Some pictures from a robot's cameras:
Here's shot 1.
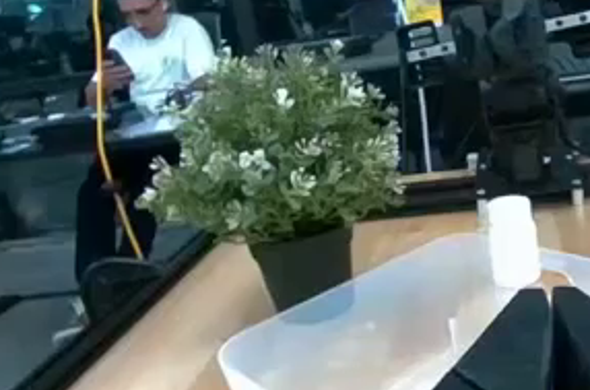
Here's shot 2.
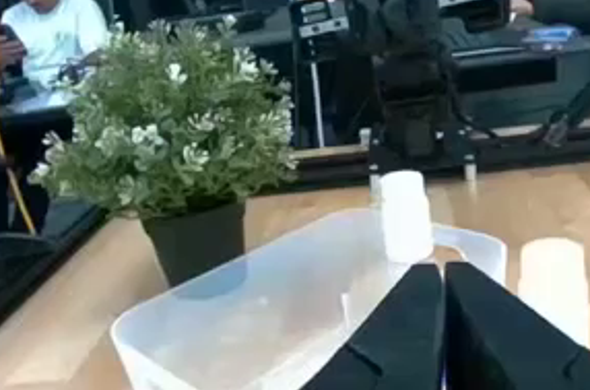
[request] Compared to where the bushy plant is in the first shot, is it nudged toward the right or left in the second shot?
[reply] left
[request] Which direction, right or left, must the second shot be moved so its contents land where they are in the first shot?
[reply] right
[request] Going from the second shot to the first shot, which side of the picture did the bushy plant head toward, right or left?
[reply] right
